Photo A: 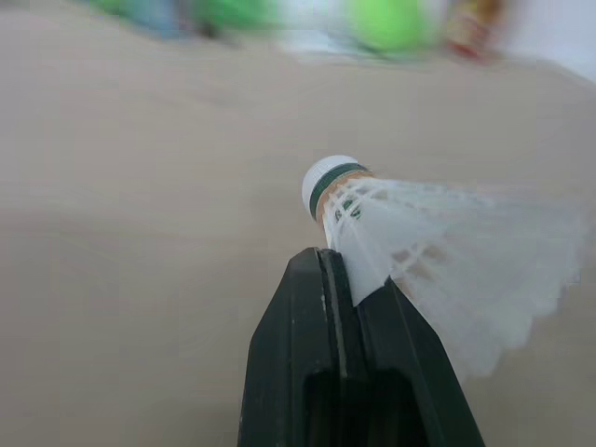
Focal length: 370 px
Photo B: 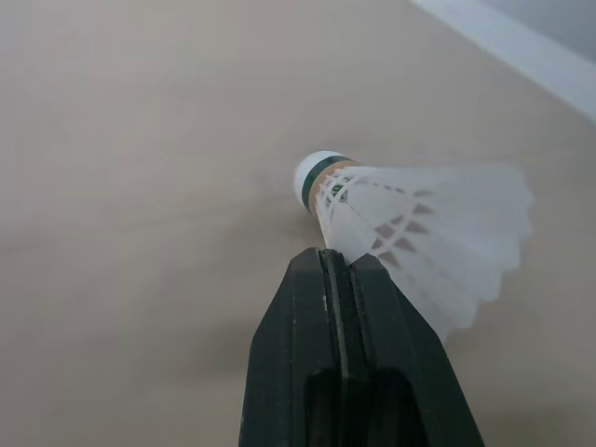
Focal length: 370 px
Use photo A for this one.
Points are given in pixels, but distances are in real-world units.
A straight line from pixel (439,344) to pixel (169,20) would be 0.379 m long.
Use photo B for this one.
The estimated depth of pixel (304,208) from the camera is 0.135 m.
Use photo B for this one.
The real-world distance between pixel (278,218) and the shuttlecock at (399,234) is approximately 0.044 m.
